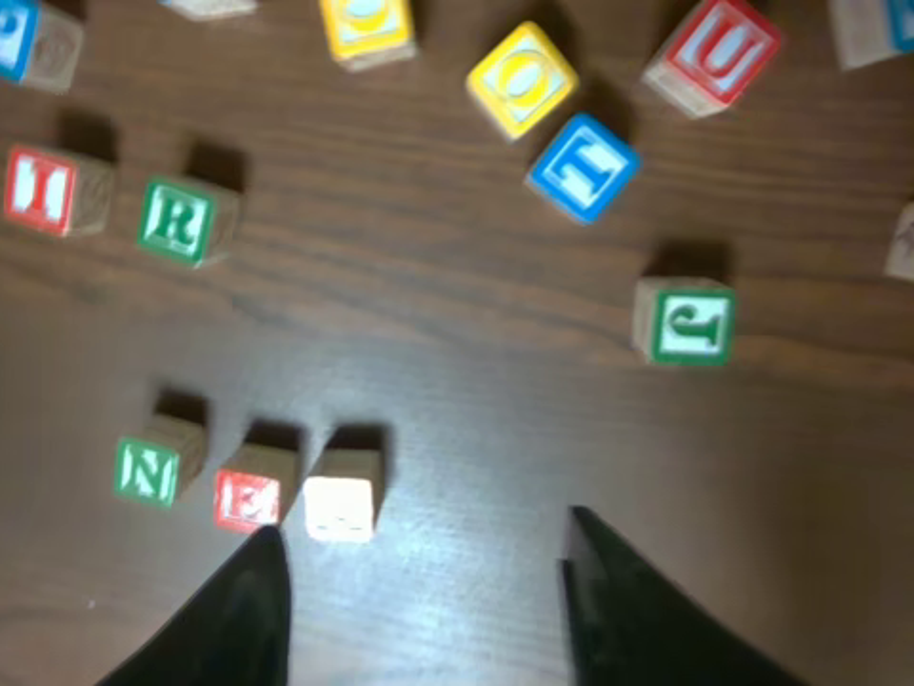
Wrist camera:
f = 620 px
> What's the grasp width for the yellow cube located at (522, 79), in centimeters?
3.2
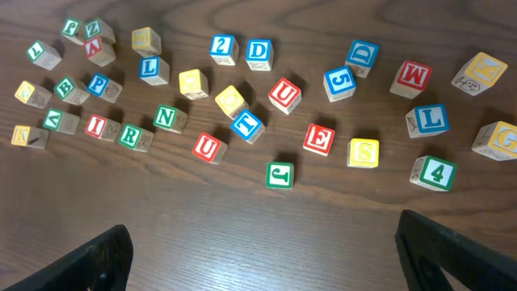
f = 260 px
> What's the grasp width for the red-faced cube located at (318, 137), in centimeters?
3.0
